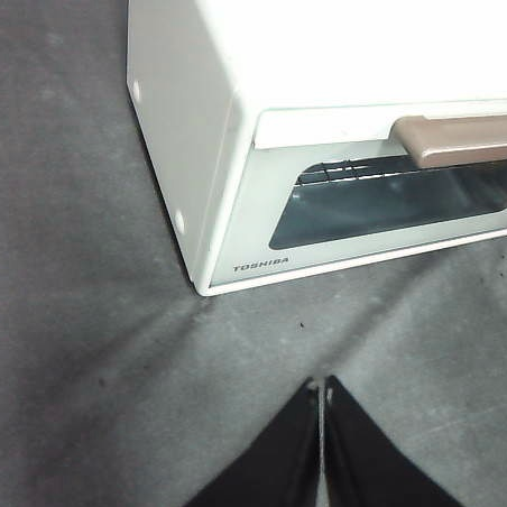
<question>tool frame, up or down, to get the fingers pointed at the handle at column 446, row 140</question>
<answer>up</answer>
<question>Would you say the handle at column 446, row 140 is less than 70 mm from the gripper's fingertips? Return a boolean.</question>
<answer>false</answer>
